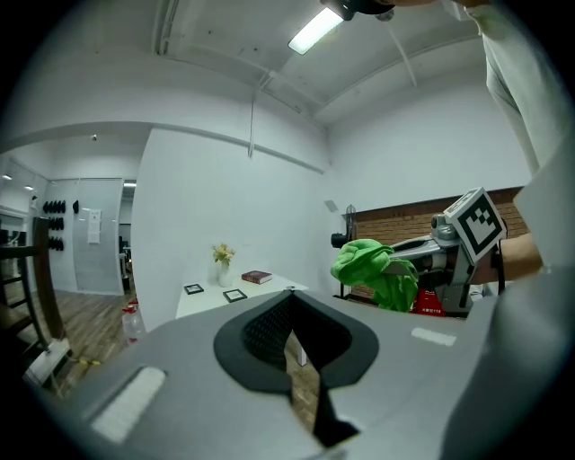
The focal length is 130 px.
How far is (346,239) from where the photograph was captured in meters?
1.305

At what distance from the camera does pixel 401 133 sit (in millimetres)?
1285

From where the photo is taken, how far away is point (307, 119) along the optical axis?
6.270ft

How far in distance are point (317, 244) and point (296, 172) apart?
1.045m

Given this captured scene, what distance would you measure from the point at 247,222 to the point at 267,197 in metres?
0.360

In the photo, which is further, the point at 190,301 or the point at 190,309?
the point at 190,301

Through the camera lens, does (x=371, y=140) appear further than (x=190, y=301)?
Yes

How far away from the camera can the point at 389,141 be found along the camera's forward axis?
1420 mm

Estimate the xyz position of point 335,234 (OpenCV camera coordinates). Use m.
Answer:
(0.496, 0.071, 1.397)

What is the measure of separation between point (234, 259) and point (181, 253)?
0.464m

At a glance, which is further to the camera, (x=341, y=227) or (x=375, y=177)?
(x=341, y=227)

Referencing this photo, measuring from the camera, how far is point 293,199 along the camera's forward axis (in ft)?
5.451

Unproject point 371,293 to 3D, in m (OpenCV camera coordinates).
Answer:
(1.276, 1.008, 1.792)

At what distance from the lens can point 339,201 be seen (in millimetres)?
2051

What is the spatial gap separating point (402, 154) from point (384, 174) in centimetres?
36.4

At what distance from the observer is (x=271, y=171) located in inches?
58.92

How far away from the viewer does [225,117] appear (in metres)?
1.127

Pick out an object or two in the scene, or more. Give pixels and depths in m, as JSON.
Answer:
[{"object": "cloth", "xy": [374, 270], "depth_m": 0.172}, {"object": "frames", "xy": [234, 295], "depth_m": 0.761}]
